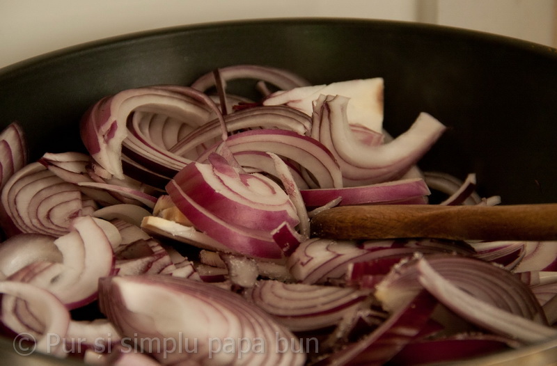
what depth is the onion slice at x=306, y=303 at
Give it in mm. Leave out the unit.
259
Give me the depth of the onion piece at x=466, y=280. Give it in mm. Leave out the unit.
252
